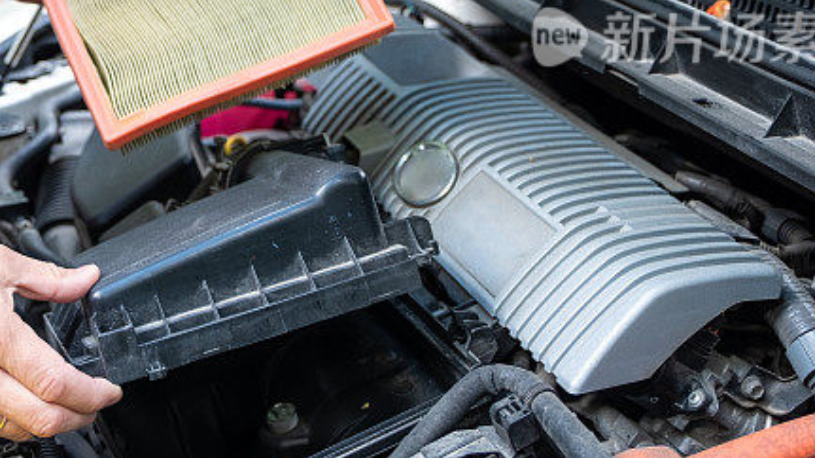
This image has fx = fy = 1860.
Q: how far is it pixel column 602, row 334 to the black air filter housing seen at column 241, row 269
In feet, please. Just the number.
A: 0.9
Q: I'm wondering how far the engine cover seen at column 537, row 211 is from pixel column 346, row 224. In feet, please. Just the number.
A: 0.5
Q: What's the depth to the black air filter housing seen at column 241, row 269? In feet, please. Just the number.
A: 4.5
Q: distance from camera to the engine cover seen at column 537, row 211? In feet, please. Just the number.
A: 4.8
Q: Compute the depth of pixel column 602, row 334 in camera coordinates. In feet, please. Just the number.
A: 4.4
